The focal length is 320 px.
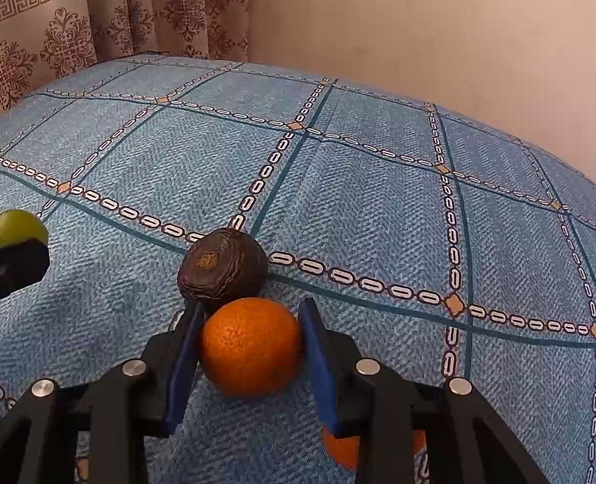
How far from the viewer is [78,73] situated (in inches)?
12.39

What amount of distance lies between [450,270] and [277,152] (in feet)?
0.460

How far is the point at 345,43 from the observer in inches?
32.41

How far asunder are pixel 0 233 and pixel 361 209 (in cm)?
18.8

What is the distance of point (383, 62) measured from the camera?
83.2cm

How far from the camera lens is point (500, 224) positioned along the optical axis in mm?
196

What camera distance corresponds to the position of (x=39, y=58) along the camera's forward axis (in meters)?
0.329

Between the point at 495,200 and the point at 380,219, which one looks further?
the point at 495,200

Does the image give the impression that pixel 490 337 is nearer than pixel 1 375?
No

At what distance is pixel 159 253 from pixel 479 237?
19.6 centimetres

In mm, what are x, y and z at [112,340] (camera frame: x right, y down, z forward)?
(-82, 46, 120)

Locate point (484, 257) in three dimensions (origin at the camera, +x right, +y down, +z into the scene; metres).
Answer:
(0.118, 0.011, 0.173)

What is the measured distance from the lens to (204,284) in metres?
0.126

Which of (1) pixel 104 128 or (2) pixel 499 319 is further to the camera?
(1) pixel 104 128

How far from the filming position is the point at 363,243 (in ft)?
0.562

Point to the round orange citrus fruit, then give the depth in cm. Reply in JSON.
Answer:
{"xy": [250, 345], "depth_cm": 9.7}

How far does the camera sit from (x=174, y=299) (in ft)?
0.453

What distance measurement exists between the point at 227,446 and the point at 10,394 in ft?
0.348
